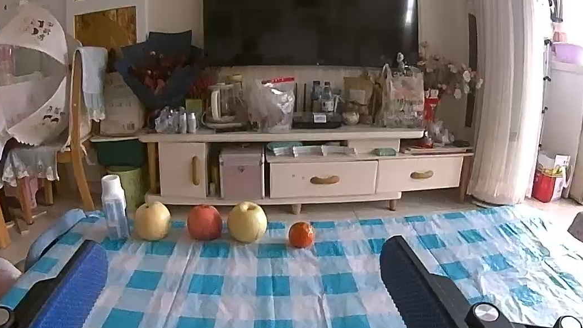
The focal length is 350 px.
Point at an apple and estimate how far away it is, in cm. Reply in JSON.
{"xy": [248, 221], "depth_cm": 66.1}
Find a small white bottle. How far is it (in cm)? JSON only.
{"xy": [111, 191], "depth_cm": 66.1}
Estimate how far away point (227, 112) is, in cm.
170.9
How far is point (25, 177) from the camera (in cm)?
163.4
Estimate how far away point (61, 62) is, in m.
1.42
